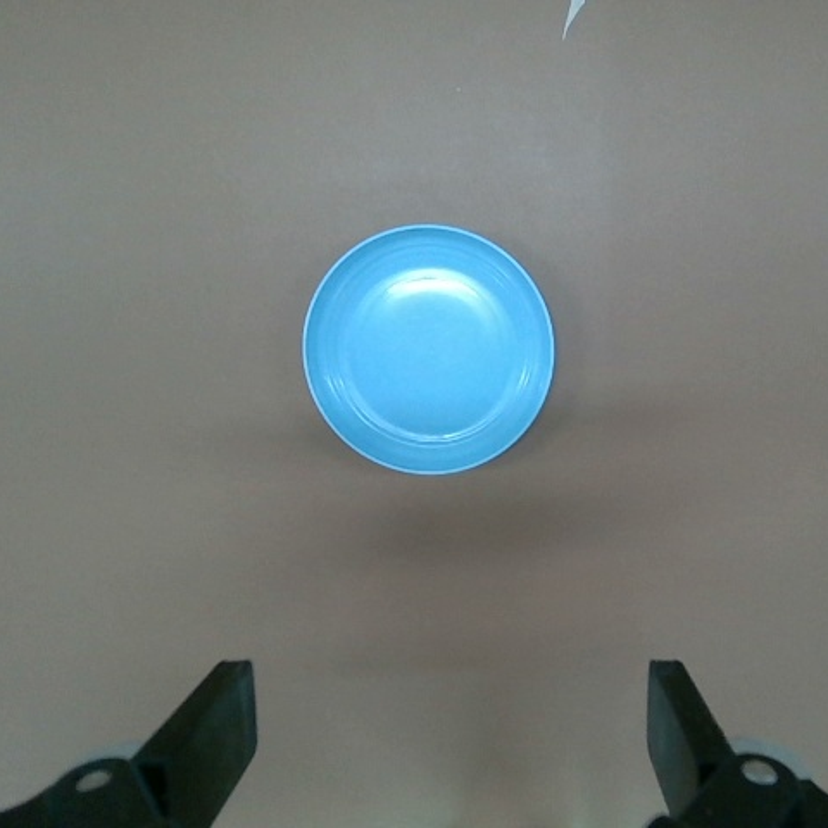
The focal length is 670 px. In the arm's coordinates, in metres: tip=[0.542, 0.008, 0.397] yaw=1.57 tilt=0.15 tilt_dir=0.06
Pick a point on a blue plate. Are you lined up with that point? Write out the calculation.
Blue plate: pixel (426, 337)
Spot straight below the gripper: (477, 381)
Gap right in the image ≈ -0.040 m
Gap up in the image ≈ 0.037 m
Image right, in the arm's axes = (cos(yaw), sin(yaw)) = (cos(1.57), sin(1.57)) = (0.001, 1.000)
Image up, in the arm's axes = (-sin(yaw), cos(yaw)) = (-1.000, 0.001)
Move = gap right * image right + gap up * image up = -0.040 * (0.001, 1.000) + 0.037 * (-1.000, 0.001) = (-0.037, -0.040) m
New position = tip + move = (0.542, 0.008) + (-0.037, -0.040) = (0.505, -0.032) m
Length of the move = sqrt((-0.037)^2 + (-0.040)^2) = 0.054 m
Lined up (within 0.02 m)? 0.054 >= 0.02, so no
